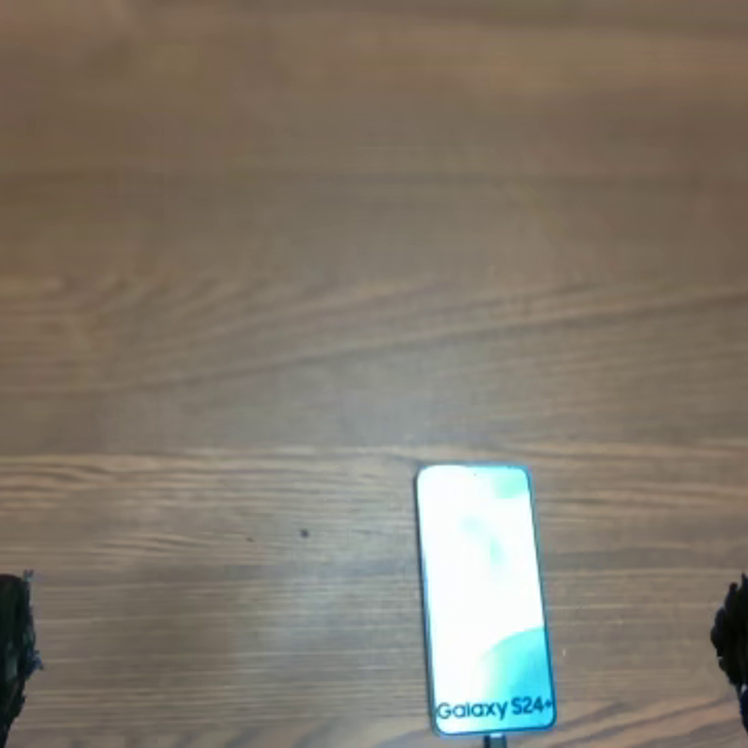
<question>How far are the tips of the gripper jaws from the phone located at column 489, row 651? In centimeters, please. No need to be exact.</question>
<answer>Close to 35 cm.</answer>
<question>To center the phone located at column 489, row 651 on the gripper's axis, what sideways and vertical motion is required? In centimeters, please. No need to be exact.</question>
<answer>Move 8 cm to the right and 26 cm down.</answer>
